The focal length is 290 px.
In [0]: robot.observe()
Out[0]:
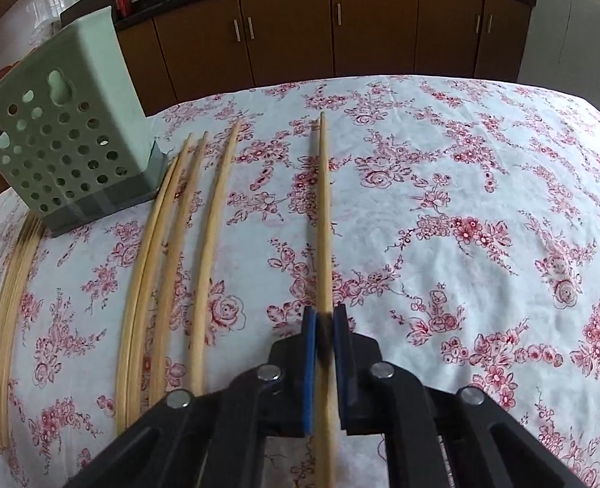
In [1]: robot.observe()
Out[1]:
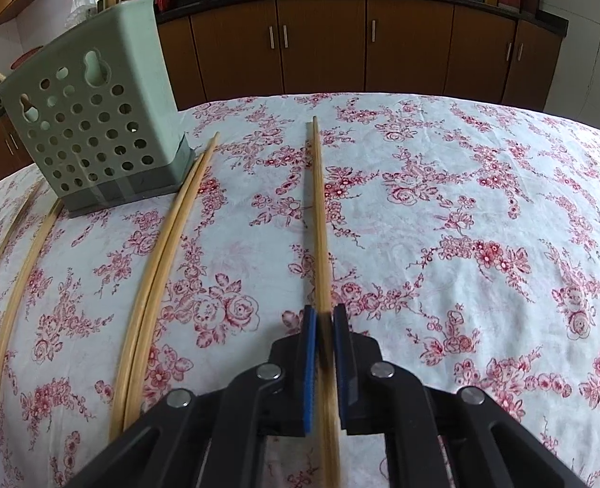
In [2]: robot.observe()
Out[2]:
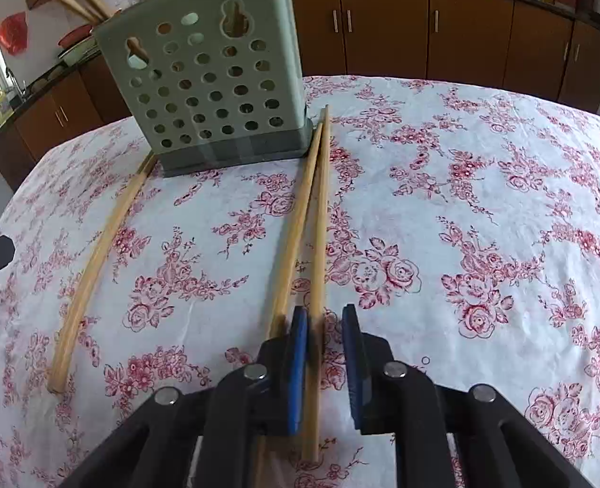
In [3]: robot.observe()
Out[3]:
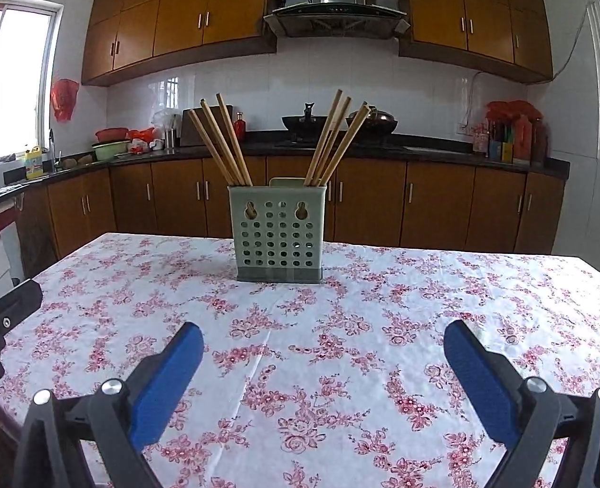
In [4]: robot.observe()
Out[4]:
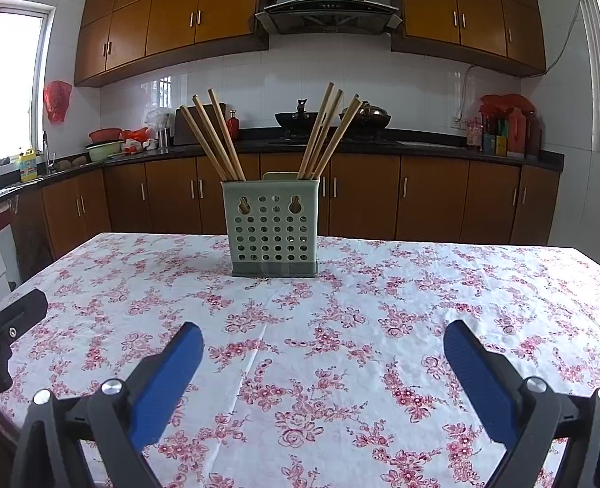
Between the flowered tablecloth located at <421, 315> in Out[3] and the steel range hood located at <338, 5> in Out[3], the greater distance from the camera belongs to the steel range hood.
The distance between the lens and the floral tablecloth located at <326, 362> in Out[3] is 275 mm.
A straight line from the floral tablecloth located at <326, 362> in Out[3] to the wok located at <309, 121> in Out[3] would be 1526 mm long.
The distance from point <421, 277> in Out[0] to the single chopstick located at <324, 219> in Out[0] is 63 mm.
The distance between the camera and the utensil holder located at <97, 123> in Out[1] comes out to 151 mm.
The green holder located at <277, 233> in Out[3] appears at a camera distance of 405 mm.
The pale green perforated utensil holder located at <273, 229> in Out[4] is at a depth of 406 mm.
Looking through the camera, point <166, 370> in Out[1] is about 120 mm away.
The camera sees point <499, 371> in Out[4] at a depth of 68 mm.
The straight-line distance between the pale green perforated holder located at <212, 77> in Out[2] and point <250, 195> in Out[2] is 85 mm.
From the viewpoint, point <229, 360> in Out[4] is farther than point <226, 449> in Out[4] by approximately 93 mm.
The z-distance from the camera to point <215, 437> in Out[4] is 184 mm.
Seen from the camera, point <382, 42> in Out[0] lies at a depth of 1089 mm.
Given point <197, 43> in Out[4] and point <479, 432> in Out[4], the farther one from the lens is point <197, 43> in Out[4].
